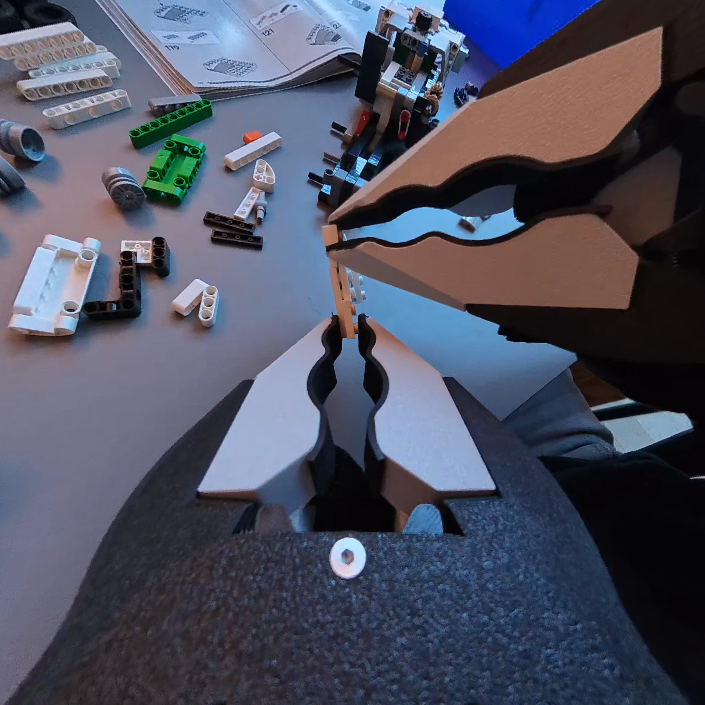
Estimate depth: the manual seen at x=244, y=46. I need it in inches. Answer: 10.9 inches
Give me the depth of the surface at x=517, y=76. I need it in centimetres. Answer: 8.2 centimetres
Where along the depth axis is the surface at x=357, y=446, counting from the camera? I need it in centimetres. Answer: 16.4 centimetres
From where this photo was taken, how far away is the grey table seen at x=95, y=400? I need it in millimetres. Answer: 142 millimetres
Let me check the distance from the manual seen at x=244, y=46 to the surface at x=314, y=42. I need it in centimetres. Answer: 6.6 centimetres
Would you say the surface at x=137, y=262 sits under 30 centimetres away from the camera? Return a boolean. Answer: true
